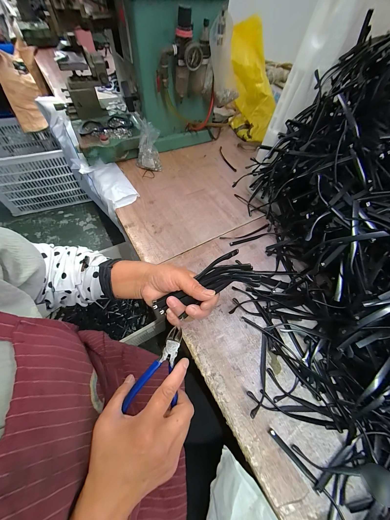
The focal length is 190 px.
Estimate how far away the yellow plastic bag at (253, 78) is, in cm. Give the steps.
Endpoints: (254, 14), (253, 142)
Physical span ≈ 43.9 cm
Apparent span = √((254 - 253)² + (142 - 14)²) = 128 px
Distance = focal length · physical span / apparent span = 190 · 43.9 / 128 = 65.2 cm
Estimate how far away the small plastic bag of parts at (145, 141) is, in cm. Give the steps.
Endpoints: (136, 112), (143, 169)
Physical span ≈ 16.2 cm
Apparent span = √((143 - 136)² + (169 - 112)²) = 57 px
Distance = focal length · physical span / apparent span = 190 · 16.2 / 57 = 54.0 cm
